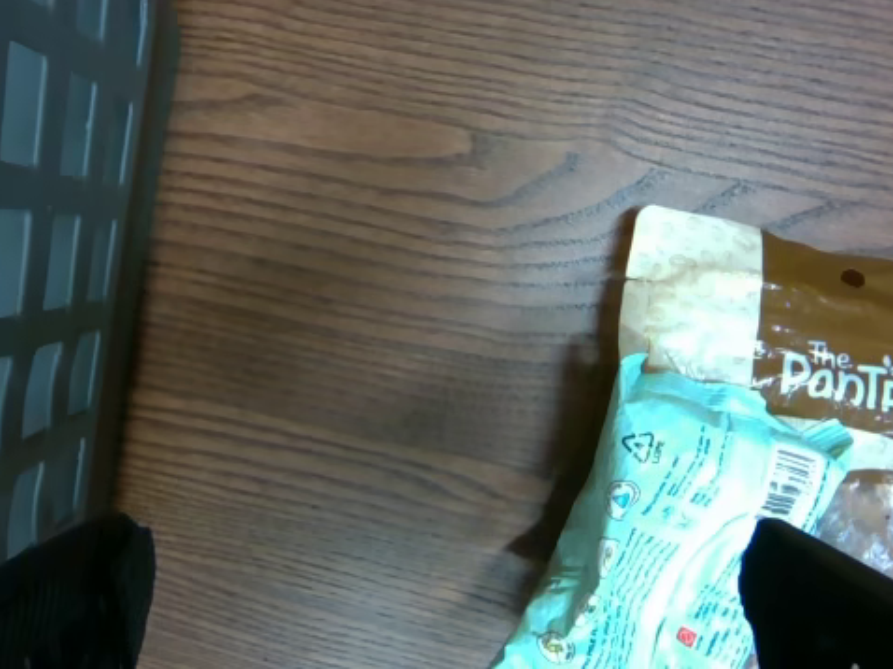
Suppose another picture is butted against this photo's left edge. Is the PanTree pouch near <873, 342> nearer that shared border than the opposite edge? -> no
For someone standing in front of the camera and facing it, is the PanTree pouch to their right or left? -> left
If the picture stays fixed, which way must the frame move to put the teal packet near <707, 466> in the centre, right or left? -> right
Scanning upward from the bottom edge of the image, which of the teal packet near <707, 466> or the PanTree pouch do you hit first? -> the teal packet
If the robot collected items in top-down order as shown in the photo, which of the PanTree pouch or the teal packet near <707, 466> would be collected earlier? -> the PanTree pouch
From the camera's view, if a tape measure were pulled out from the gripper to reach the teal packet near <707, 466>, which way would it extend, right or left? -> right
